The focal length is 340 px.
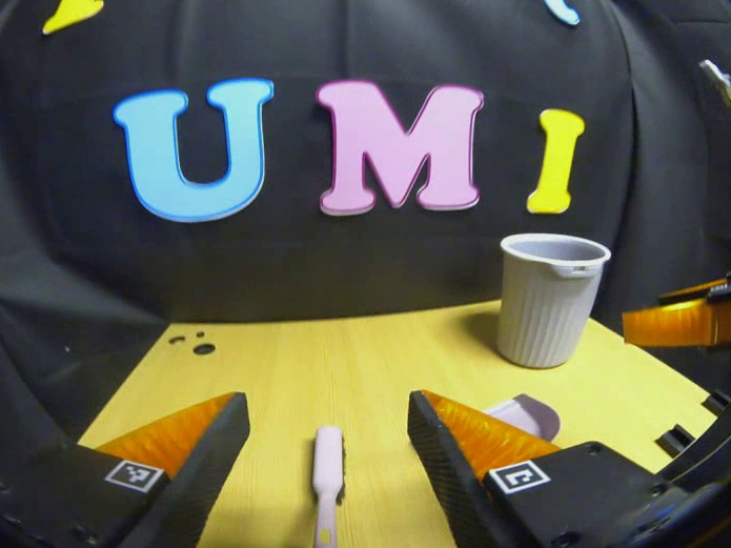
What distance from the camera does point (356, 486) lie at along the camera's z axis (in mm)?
353

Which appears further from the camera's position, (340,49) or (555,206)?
(555,206)

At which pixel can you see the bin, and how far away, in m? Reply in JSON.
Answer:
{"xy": [548, 297], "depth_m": 0.520}

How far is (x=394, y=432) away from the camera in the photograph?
1.502 ft

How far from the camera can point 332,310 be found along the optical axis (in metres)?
0.804

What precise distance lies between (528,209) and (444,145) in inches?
11.73

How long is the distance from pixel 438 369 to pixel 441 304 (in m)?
0.275

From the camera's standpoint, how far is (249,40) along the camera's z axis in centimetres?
46.9

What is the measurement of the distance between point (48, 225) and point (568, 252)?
1.190 metres

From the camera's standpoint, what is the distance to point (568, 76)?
0.626m

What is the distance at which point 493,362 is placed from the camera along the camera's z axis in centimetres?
62.6

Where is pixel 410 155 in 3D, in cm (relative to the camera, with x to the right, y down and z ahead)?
(10.0, -27.8, 65.7)

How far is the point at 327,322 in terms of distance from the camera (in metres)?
0.840

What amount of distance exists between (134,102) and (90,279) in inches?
19.12

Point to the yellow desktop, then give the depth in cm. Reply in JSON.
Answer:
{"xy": [303, 377], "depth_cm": 60.8}

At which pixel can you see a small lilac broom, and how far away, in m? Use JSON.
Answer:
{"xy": [326, 487], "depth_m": 0.312}

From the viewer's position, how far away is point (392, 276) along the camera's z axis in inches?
31.21

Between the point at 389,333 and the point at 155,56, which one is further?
the point at 389,333

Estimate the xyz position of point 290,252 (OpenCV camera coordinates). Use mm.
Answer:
(-161, -51, 714)
